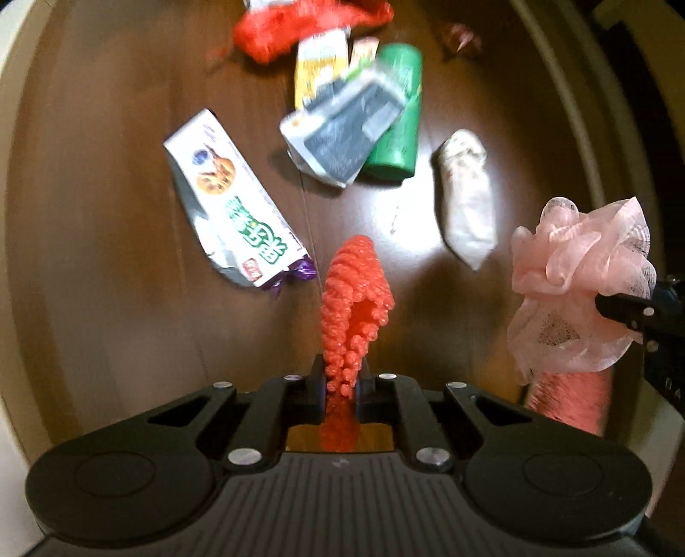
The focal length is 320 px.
Say the depth of the spot at pixel column 411, row 448. About 2.4 inches
Is the spot at pixel column 202, row 368 farther from the camera than the spot at pixel column 349, row 395? Yes or no? Yes
How far away does the spot at pixel column 337, row 17 sit from the point where this was shot? About 10.3 inches
Can you tell how far the spot at pixel column 111, row 227 is from the camera? About 12.3 inches
the depth at the spot at pixel column 564, row 395? About 11.0 inches
Distance from the spot at pixel column 337, row 17 to the spot at pixel column 564, row 395? About 19.4 inches
Range to the spot at pixel column 545, row 124? About 12.2 inches
